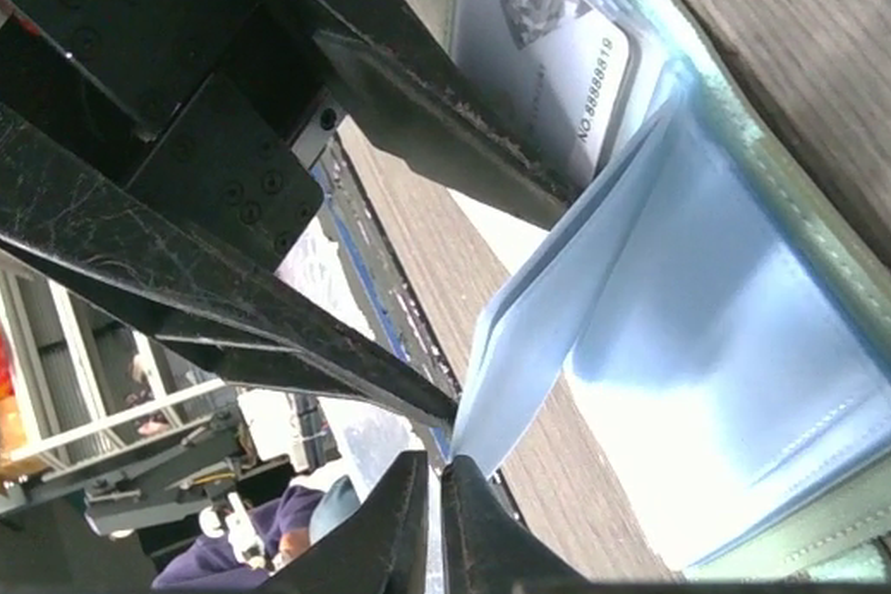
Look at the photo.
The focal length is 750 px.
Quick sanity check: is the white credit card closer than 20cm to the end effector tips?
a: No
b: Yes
b
